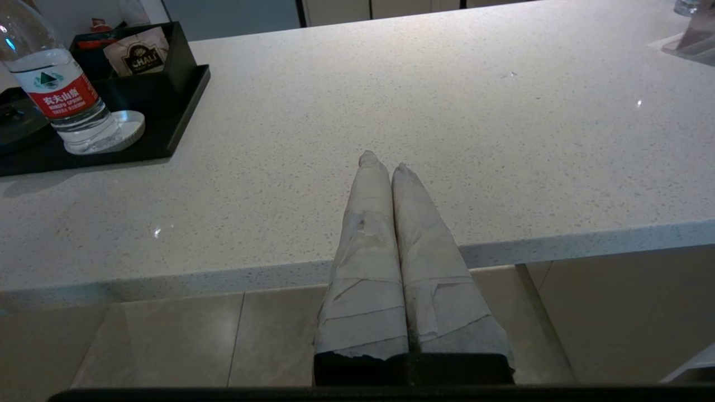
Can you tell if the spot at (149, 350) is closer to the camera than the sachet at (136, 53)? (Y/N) N
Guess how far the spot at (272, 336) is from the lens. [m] 1.216 m.
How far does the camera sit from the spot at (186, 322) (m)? Maybe 1.272 m.
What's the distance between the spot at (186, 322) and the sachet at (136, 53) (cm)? 103.8 cm or so.
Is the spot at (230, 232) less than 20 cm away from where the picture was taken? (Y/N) N
